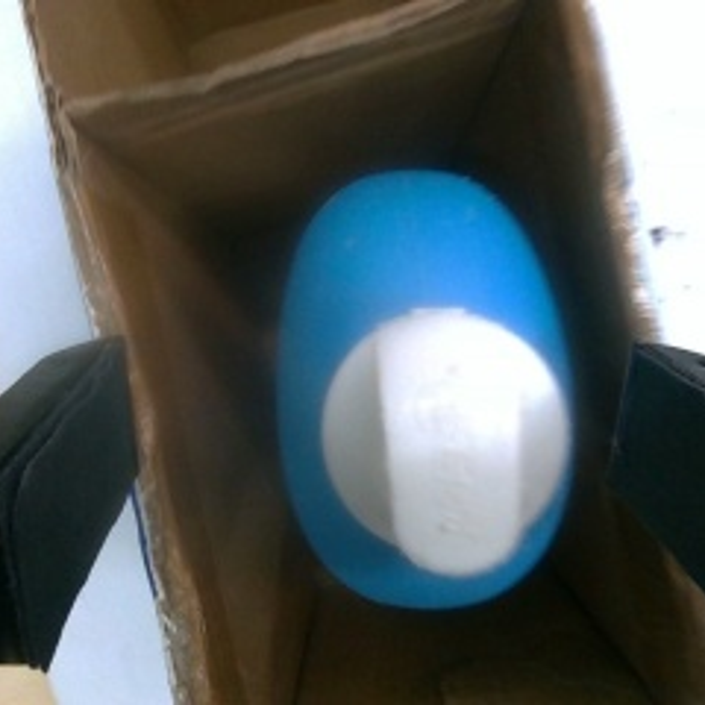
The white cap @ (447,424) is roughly 3.2 cm across.
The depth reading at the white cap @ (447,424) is 8.1 cm.
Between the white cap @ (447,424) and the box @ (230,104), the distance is 8.4 cm.
